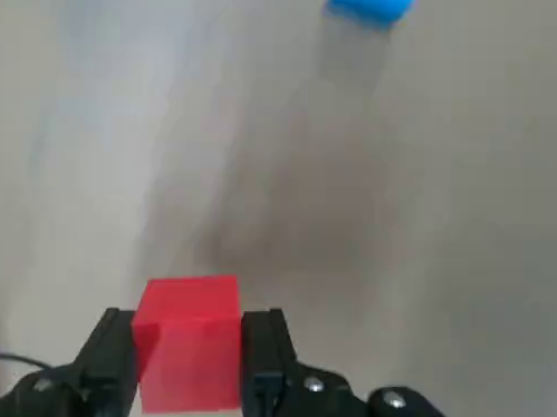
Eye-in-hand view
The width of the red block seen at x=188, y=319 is 0.030m.
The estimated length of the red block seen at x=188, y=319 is 0.044m.
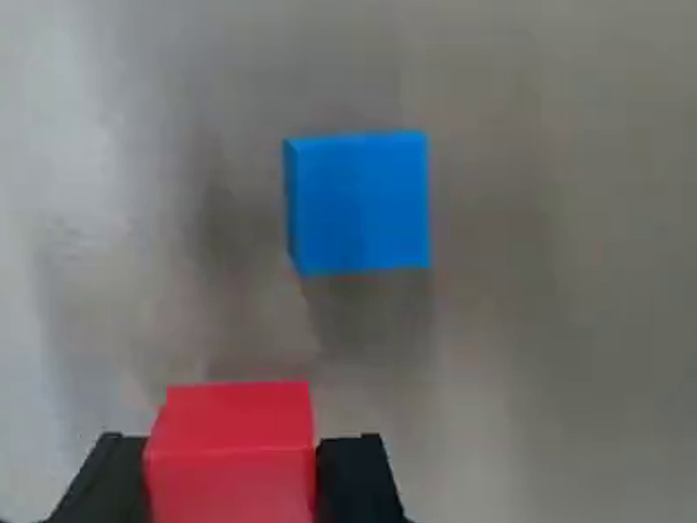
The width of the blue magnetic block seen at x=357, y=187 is 0.037m.
